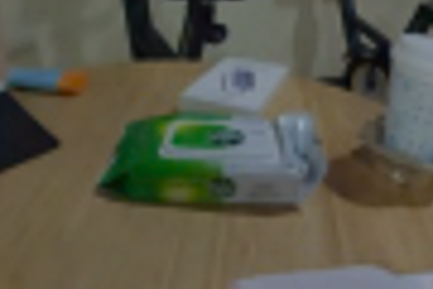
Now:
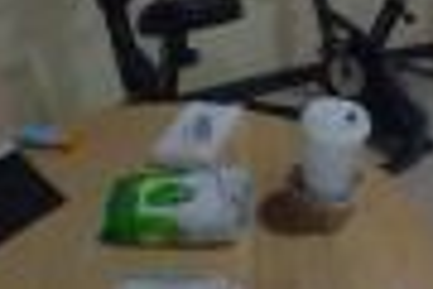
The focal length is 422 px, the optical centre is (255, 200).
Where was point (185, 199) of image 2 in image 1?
[230, 142]
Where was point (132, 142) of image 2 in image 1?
[152, 92]
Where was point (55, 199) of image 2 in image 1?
[45, 143]
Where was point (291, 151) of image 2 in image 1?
[352, 119]
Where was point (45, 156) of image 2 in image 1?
[40, 100]
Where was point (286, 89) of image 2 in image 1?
hidden
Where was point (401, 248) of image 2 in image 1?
out of view
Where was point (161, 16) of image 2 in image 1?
out of view
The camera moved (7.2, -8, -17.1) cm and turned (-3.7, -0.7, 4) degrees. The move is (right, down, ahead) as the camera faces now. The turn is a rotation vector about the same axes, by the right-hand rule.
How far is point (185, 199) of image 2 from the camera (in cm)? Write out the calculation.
In image 1: (230, 142)
Lens distortion: small
Corrected for the turn = (230, 142) rotated by (3.7, 0.7, -4) degrees = (230, 116)
Shift in y = 116 − 199 = -83 px
Pixels from centre = 116 − 200 = -84 px
Depth = (focal length × move down − pixels from centre × move ahead) / shift = (422 × (-8) − (-84) × (-17.1)) / (-83) = (-3376 − 1436.4) / (-83) = -4812.4 / (-83) = 58.0 cm
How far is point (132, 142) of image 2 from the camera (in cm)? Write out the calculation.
In image 1: (152, 92)
Lens distortion: too large to triangulate
Depth by eye ≈ 76.6 cm
